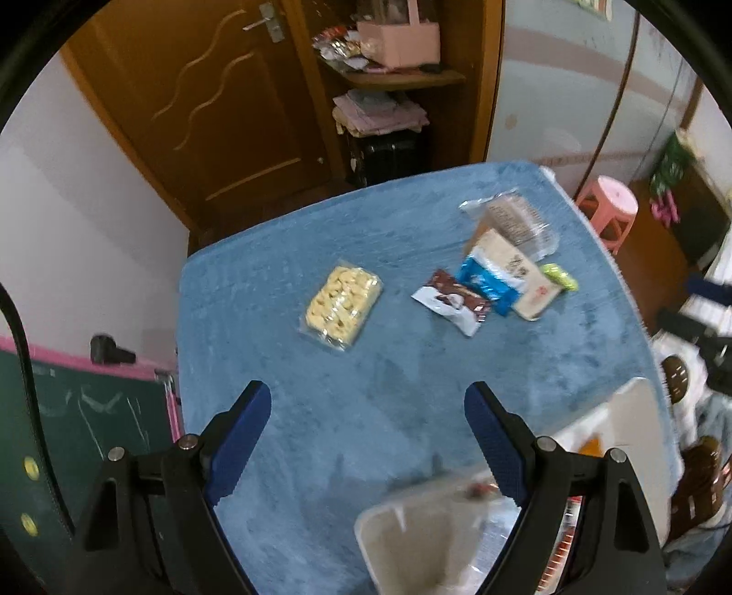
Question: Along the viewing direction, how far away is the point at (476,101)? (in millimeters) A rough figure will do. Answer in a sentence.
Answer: The camera is 556mm from the point at (476,101).

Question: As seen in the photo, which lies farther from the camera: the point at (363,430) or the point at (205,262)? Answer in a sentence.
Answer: That's the point at (205,262).

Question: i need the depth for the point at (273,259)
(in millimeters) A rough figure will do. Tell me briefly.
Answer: Approximately 382mm.

